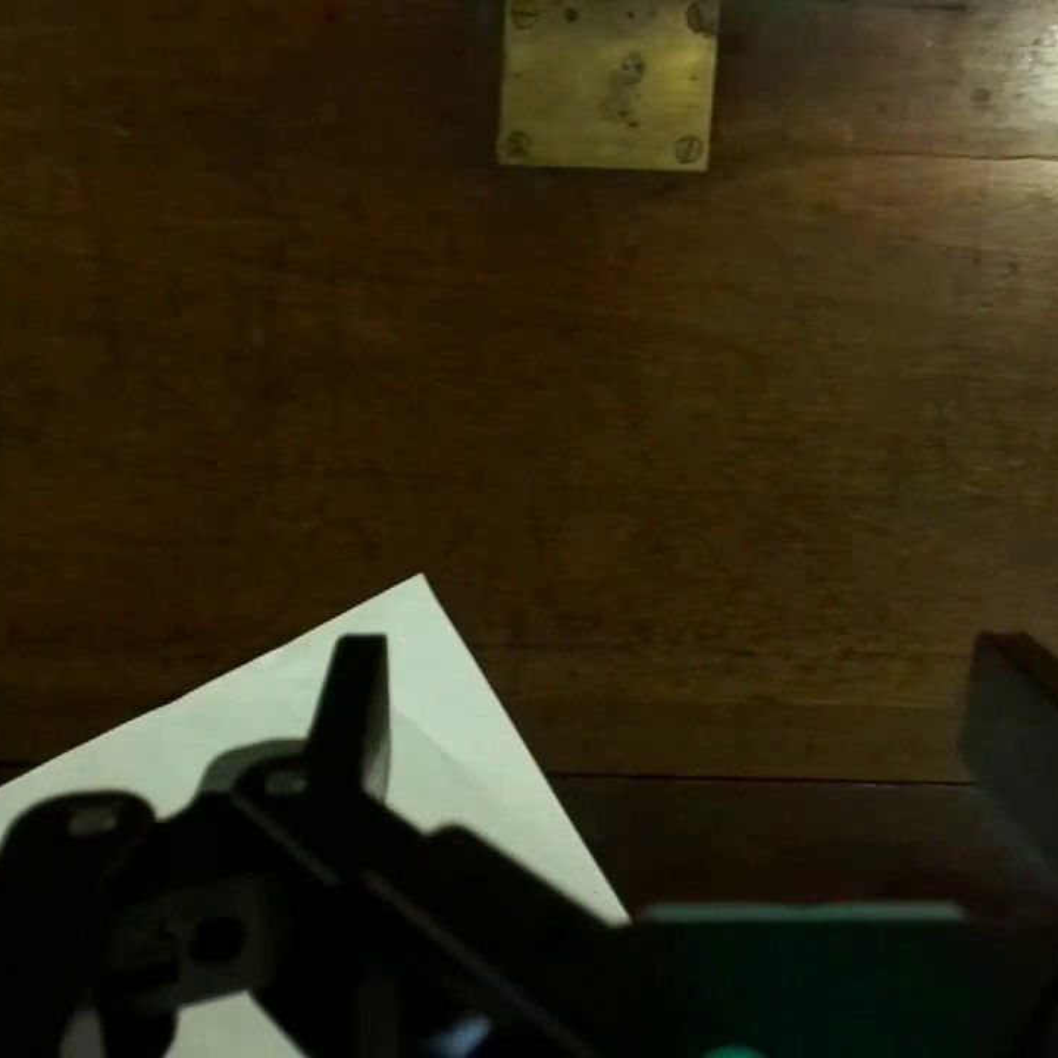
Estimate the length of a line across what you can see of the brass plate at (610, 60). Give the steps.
True size ≈ 7.9 cm
Opposite edges: (503, 79), (713, 86)
Size in the image = sqrt((713 - 503)^2 + (86 - 79)^2) = 210 px
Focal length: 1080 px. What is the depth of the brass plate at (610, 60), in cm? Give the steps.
Distance = focal length * true size / size in the image = 1080 * 7.9 / 210 = 40.6 cm
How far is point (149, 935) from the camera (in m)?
0.109
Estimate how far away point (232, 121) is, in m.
0.407
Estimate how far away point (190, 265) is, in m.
0.424
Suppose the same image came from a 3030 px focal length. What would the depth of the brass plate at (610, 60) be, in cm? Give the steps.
Distance = focal length * true size / size in the image = 3030 * 7.9 / 210 = 114.0 cm
